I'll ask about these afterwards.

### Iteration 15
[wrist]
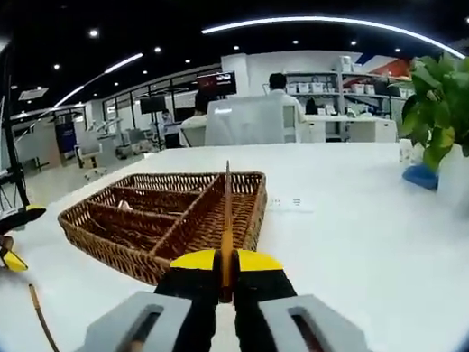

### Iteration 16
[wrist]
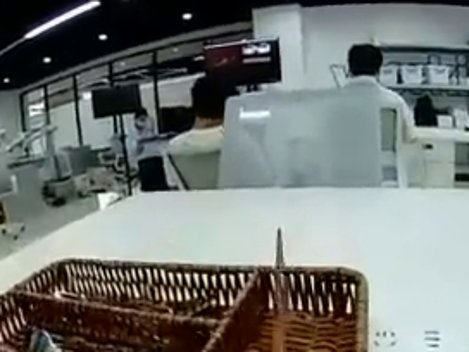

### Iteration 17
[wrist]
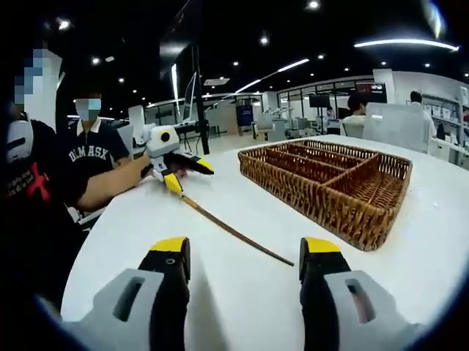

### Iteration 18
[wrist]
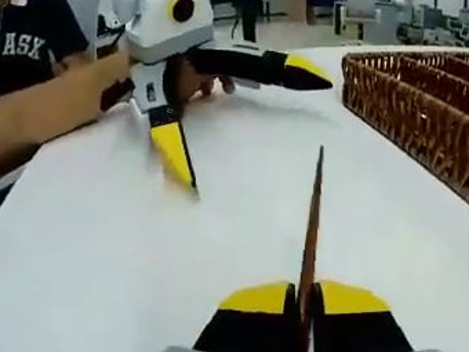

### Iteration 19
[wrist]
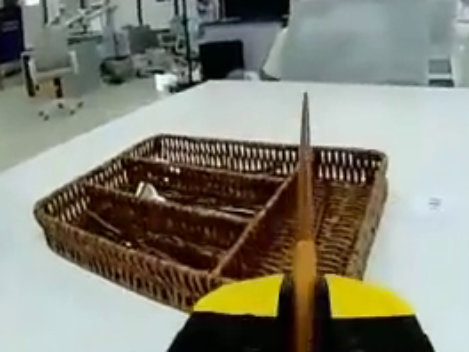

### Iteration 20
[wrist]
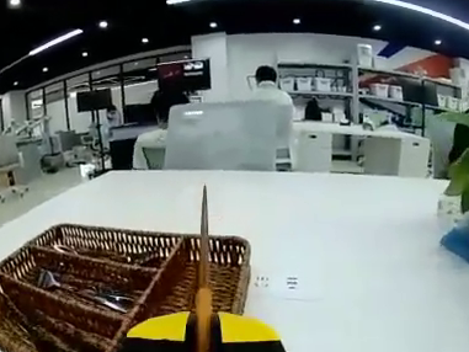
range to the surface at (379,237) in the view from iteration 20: 438 millimeters.
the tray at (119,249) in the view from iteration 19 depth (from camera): 314 millimeters.
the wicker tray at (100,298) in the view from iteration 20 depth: 263 millimeters.
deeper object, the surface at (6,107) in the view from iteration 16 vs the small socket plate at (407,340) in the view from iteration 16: The surface at (6,107) in the view from iteration 16.
